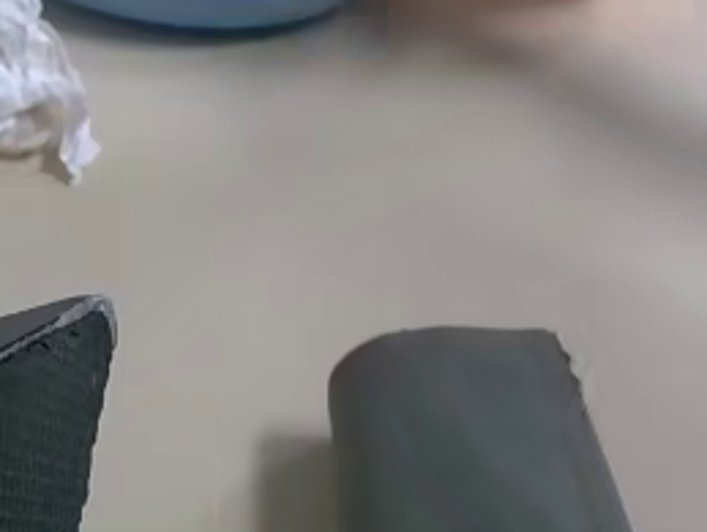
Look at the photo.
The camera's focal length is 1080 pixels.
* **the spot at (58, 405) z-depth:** 90 millimeters.
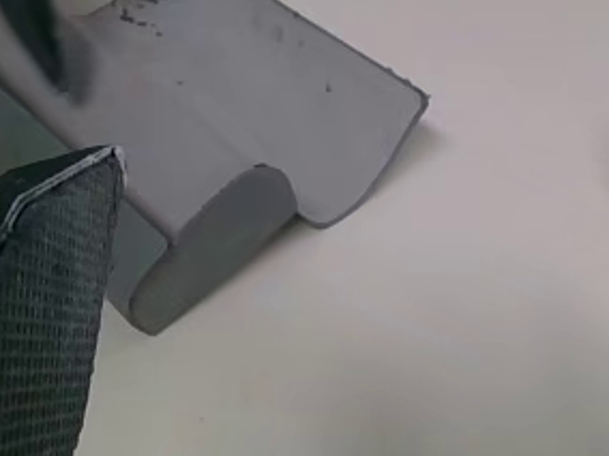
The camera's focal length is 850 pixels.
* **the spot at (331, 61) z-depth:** 285 millimeters.
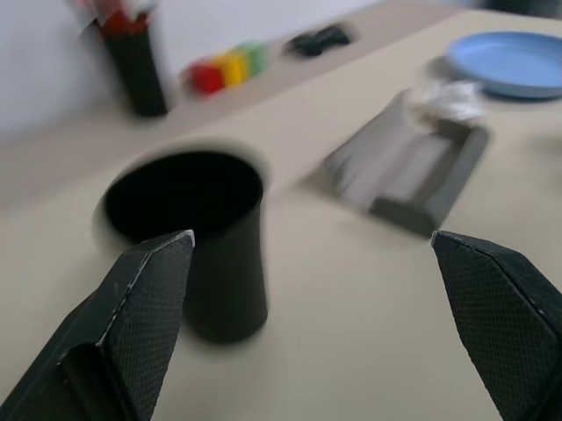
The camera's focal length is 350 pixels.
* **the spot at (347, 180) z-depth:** 327 millimeters.
